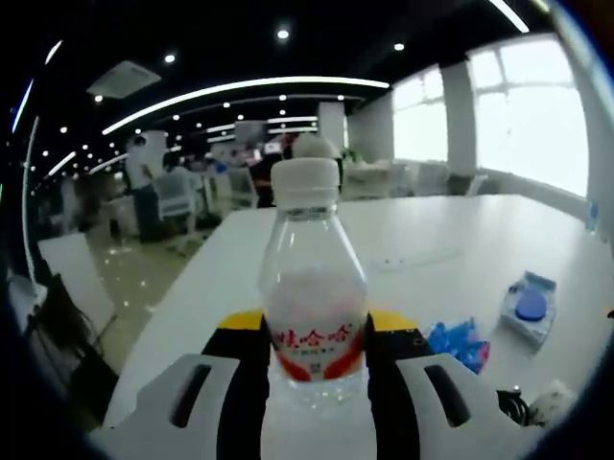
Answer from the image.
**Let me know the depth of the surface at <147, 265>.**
2.08 meters

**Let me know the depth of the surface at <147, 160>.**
2.22 meters

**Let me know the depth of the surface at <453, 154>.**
2.50 meters

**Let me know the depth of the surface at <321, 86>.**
4.26 meters

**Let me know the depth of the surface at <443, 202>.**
0.91 meters

